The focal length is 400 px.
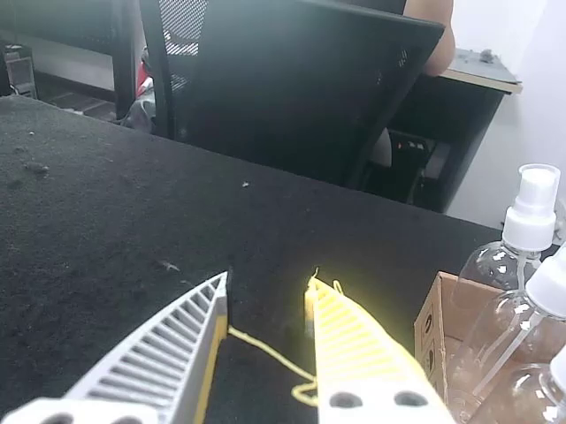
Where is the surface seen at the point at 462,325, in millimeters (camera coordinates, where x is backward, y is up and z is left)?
(-280, -82, -132)

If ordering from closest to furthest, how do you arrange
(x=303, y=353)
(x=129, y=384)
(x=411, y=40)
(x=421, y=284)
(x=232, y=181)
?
(x=129, y=384), (x=303, y=353), (x=421, y=284), (x=232, y=181), (x=411, y=40)

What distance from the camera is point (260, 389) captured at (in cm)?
24.0

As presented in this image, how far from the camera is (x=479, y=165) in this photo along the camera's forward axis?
1732 mm

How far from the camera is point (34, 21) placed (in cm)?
175.4

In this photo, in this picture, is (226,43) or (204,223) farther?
(226,43)

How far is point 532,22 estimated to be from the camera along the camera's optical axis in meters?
1.607

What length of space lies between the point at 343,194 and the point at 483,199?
1.478 m

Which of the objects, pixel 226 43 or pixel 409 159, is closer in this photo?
pixel 226 43

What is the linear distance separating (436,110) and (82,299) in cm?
152.6

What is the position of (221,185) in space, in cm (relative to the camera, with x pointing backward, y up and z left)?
(-43.8, 2.3, 5.6)

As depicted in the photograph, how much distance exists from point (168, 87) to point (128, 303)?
2.205 feet

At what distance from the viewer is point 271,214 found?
1.338 feet

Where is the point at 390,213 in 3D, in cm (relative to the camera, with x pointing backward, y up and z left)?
(-44.4, -0.7, -13.0)

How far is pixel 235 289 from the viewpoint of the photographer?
0.311 meters

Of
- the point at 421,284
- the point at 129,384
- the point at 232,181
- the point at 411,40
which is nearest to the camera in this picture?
the point at 129,384

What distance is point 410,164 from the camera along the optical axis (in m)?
1.567

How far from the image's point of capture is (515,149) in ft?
5.221

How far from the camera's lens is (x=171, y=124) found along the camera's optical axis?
0.921 metres

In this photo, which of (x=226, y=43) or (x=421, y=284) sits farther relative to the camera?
(x=226, y=43)

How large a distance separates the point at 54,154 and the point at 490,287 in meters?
0.432

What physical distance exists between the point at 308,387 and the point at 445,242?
0.763 feet

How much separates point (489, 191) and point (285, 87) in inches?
51.35
